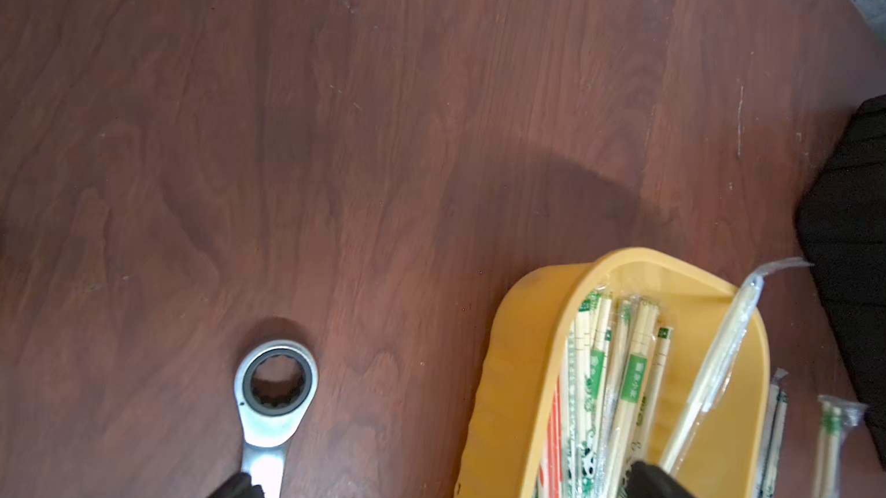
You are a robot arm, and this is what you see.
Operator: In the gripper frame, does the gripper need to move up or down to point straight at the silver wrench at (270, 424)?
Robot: Down
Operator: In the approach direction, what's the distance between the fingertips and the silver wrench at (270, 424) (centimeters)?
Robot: 4.7 cm
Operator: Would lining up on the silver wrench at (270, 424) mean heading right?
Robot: Nope
